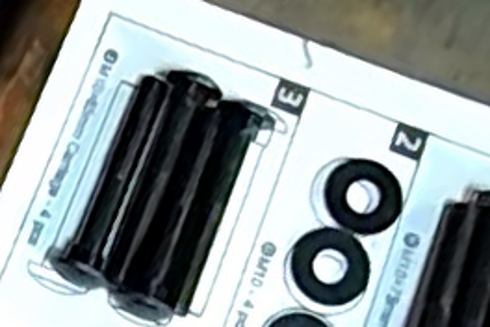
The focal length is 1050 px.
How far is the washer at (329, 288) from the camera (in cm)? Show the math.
Opposite edges: (289, 267), (369, 267)
Actual size ~ 2.5 cm
Apparent size = 369 - 289 = 80 px
Distance = focal length * actual size / apparent size = 1050 * 2.5 / 80 = 32.8 cm
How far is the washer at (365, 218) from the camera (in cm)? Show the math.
Opposite edges: (323, 197), (402, 197)
Actual size ~ 2.5 cm
Apparent size = 402 - 323 = 79 px
Distance = focal length * actual size / apparent size = 1050 * 2.5 / 79 = 33.2 cm
